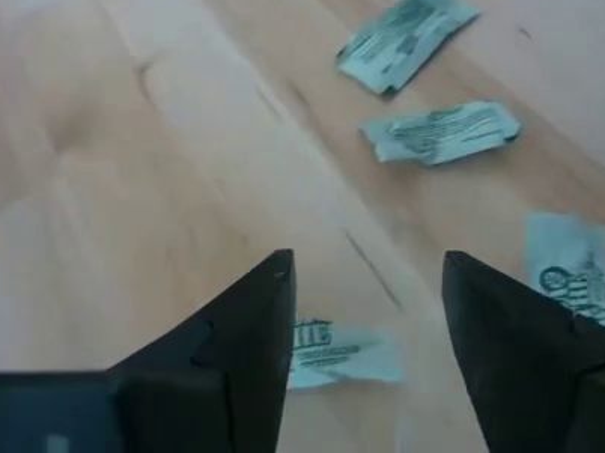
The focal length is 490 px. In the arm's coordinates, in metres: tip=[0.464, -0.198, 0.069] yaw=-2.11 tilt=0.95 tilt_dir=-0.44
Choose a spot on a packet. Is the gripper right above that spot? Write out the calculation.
Packet: at (337, 354)
Spot straight below the gripper: (383, 338)
Error right in the picture ≈ -0.012 m
Error up in the picture ≈ -0.007 m
Picture right, in the arm's axes = (cos(yaw), sin(yaw)) = (cos(-2.11), sin(-2.11)) = (-0.513, -0.858)
Picture up, in the arm's axes = (-sin(yaw), cos(yaw)) = (0.858, -0.513)
Move = error right × picture right + error up × picture up = -0.012 × (-0.513, -0.858) + (-0.007) × (0.858, -0.513) = (0.000, 0.014) m
New position = tip + move = (0.464, -0.198) + (0.000, 0.014) = (0.464, -0.184) m
Length of the move = √(0.000² + 0.014²) = 0.014 m
Lined up (within 0.02 m)? 0.014 < 0.02, so yes
